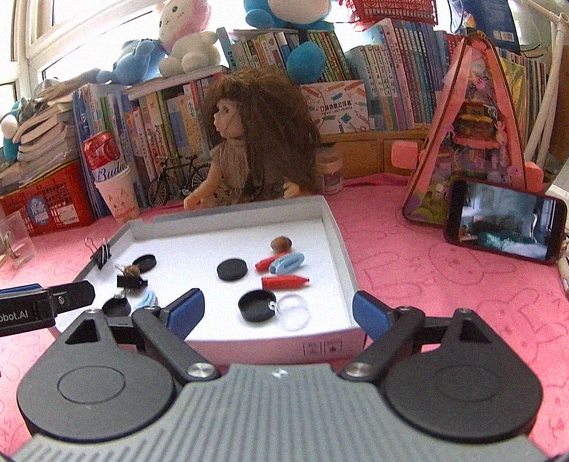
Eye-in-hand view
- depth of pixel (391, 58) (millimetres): 404
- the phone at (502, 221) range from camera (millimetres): 240
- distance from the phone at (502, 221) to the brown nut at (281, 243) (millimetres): 268
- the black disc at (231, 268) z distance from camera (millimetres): 286
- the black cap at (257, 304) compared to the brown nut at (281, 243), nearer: black cap
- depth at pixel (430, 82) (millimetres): 436
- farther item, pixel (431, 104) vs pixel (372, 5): pixel (431, 104)
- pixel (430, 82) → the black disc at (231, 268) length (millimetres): 520
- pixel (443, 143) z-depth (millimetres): 271
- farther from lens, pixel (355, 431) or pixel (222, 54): pixel (222, 54)
